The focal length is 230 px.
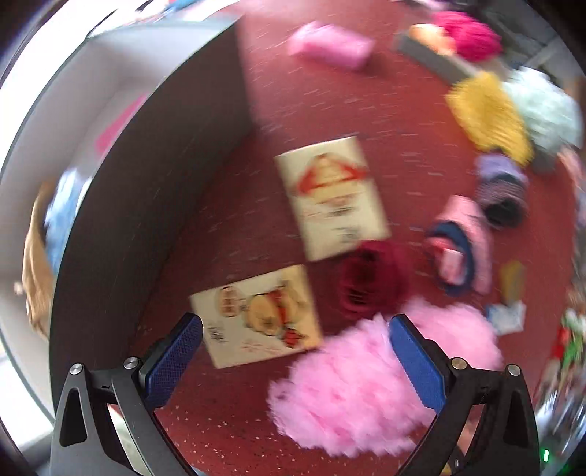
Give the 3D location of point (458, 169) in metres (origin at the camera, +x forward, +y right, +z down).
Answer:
(0.161, 0.153, -0.076)

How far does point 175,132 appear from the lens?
102 millimetres

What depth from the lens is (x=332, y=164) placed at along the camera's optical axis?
15.3 centimetres

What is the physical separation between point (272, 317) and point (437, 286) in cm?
12.9

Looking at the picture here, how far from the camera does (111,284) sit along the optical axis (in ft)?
0.356

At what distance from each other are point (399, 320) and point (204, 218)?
13.5 centimetres

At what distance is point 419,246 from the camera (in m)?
0.153

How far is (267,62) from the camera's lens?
0.159 metres

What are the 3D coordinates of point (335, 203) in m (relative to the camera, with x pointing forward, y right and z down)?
(0.152, 0.028, -0.033)

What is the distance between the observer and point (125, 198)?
0.308 ft

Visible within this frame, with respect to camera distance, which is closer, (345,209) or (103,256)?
(103,256)

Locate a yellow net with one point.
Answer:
(487, 117)

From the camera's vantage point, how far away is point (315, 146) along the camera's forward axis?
6.06 inches

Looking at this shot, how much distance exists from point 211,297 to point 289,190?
9.1cm

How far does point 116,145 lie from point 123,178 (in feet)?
0.067

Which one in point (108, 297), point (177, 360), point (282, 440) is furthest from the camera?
point (282, 440)

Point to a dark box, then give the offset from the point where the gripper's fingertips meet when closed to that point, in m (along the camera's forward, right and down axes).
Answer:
[153, 176], offset (-0.024, -0.082, -0.077)

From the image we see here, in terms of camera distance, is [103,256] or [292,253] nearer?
[103,256]

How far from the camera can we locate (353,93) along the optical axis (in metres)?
0.160

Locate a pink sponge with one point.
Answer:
(330, 44)
